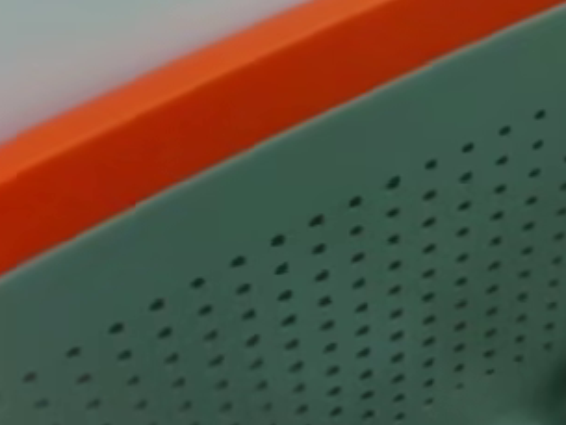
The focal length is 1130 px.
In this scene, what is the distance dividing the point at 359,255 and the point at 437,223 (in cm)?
2.2

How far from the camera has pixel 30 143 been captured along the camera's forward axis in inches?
7.91

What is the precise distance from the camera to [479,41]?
0.236 meters

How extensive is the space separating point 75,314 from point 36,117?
0.043 metres

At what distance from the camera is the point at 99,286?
0.737ft

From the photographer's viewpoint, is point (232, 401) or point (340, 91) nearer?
point (340, 91)

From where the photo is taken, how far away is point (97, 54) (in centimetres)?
20.6

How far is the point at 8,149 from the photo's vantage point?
20.0cm

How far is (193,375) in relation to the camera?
26.1cm

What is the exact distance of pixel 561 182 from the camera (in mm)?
284

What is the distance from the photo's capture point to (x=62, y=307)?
223 mm

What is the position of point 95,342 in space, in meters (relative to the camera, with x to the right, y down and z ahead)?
(-0.039, 0.027, 0.235)

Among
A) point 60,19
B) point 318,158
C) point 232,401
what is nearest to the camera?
point 60,19

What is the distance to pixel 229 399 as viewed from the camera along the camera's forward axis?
27.5cm

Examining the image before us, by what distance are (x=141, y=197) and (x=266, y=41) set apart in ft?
0.125

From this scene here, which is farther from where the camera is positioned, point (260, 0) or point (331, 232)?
point (331, 232)

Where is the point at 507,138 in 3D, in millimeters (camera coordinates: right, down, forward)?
(52, -17, 262)

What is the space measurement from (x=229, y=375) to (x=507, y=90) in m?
0.092

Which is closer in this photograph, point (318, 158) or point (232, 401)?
point (318, 158)

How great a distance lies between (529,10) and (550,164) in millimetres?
52

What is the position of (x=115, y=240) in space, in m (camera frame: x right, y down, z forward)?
(-0.032, 0.005, 0.219)

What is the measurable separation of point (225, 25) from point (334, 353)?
104 millimetres

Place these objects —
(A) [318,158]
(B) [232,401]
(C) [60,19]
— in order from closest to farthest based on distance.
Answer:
(C) [60,19] < (A) [318,158] < (B) [232,401]
